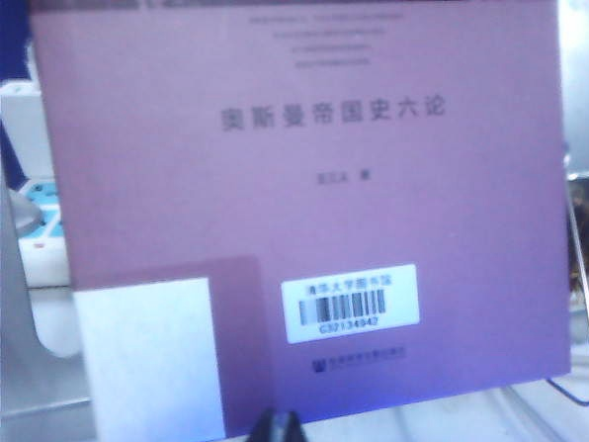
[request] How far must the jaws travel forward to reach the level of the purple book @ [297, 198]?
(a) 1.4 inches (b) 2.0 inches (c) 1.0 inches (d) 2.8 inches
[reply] b
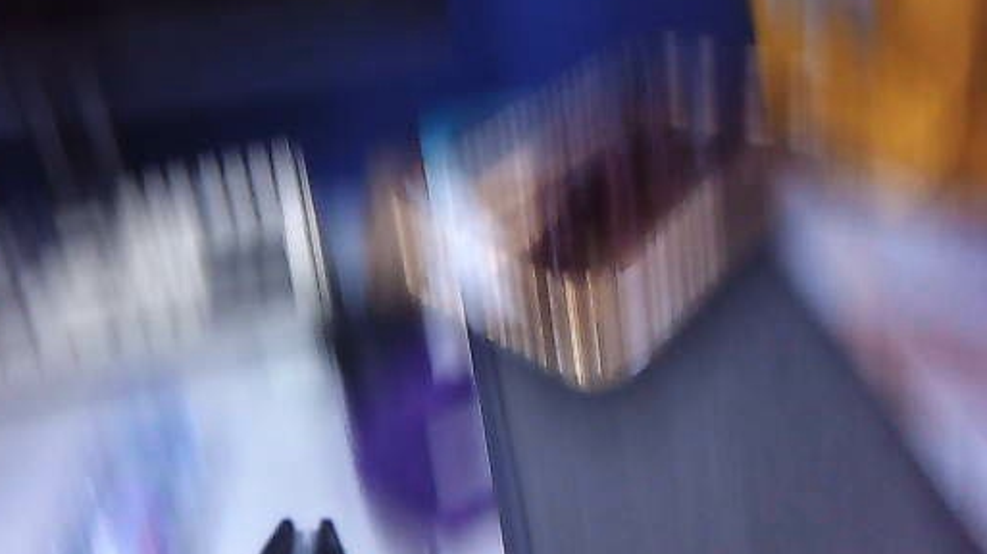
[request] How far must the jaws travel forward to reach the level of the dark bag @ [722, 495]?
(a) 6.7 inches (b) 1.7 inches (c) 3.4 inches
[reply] a
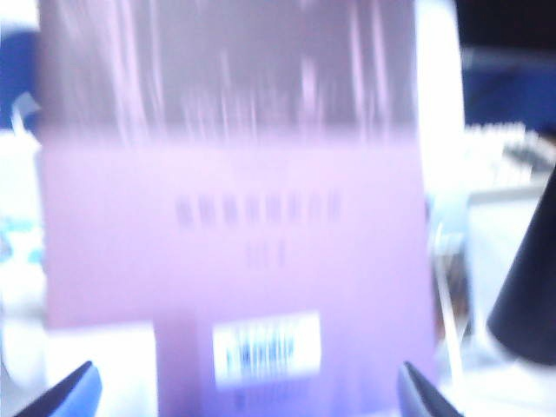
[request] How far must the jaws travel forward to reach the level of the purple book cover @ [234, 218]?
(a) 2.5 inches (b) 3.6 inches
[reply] a
